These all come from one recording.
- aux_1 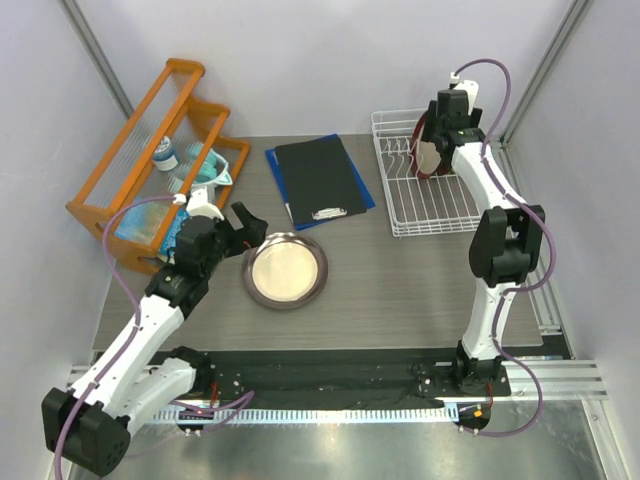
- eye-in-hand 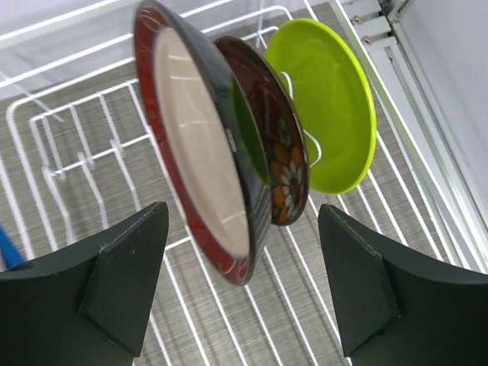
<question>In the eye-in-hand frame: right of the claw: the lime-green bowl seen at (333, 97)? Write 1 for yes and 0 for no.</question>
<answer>1</answer>
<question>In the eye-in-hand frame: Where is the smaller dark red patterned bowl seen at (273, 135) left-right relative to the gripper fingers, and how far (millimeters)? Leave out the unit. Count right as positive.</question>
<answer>21</answer>
